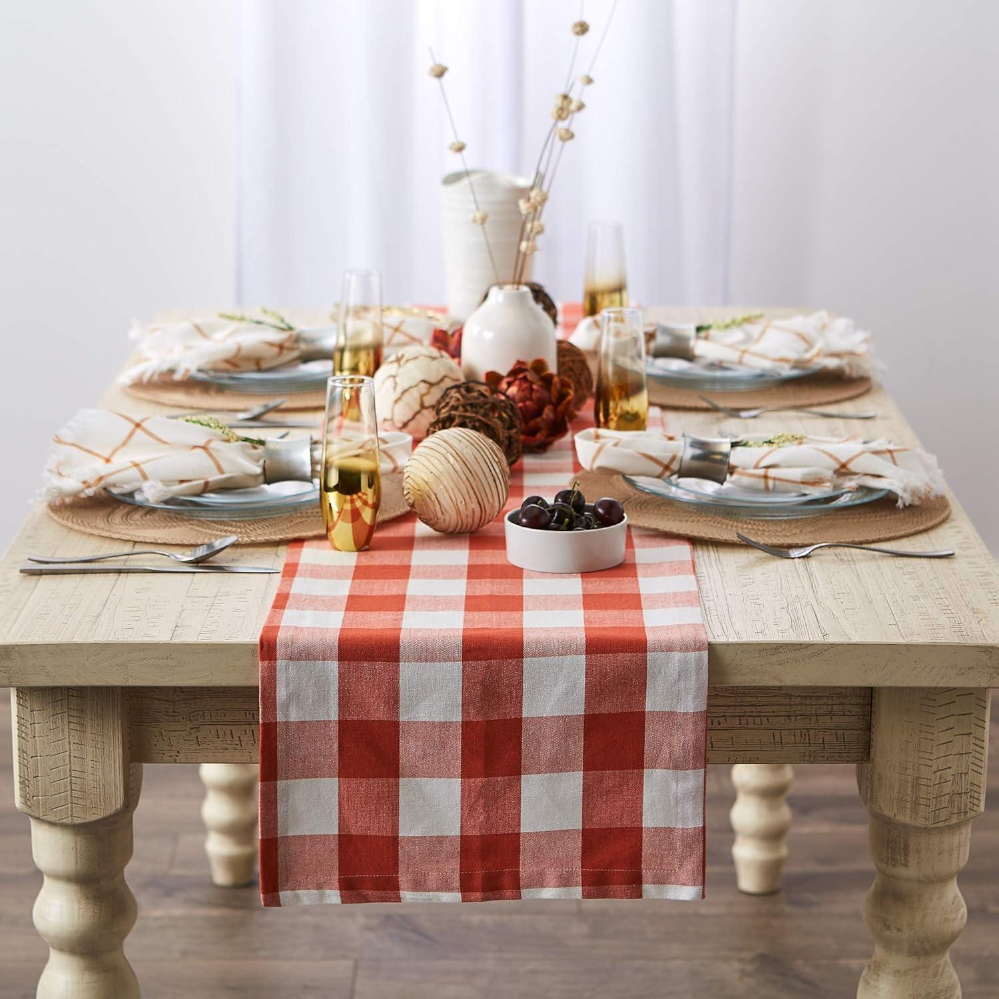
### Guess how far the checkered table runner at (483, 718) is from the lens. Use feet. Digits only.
5.6

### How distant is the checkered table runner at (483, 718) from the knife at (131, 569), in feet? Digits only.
1.2

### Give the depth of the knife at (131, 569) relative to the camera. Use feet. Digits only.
6.0

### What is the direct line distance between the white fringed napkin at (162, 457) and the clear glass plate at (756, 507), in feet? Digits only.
1.8

